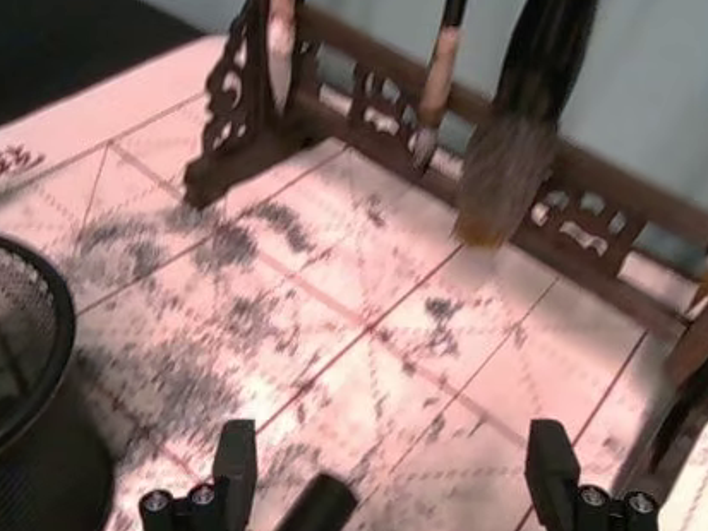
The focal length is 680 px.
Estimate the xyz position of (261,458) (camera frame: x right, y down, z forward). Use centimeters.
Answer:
(-3.6, 7.5, 26.8)

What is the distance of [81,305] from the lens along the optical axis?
30.8 cm

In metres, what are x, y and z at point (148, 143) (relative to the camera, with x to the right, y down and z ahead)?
(-0.120, -0.072, 0.391)

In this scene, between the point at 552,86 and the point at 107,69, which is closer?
the point at 552,86

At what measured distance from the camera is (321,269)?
13.25 inches

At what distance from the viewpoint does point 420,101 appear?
0.28m

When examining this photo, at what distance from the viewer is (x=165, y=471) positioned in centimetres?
26.1

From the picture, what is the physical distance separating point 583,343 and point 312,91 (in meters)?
0.18

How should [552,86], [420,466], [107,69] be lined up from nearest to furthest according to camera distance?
1. [552,86]
2. [420,466]
3. [107,69]

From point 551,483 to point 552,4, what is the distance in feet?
0.45

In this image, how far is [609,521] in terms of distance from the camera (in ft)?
0.45

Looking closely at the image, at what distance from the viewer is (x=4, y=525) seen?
0.630 ft

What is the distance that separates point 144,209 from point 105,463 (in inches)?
5.80

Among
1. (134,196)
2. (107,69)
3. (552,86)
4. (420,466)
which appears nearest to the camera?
(552,86)

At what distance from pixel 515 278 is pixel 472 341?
5.0 centimetres

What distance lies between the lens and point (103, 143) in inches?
15.28

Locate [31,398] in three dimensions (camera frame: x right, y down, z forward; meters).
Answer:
(-0.081, 0.033, 0.172)

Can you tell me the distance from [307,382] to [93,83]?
0.859 ft

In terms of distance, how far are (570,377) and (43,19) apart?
430 mm

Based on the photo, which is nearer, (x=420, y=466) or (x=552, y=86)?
(x=552, y=86)

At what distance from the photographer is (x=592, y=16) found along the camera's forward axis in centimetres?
20.1

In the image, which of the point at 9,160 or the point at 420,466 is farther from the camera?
the point at 9,160

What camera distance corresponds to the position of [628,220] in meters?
0.25
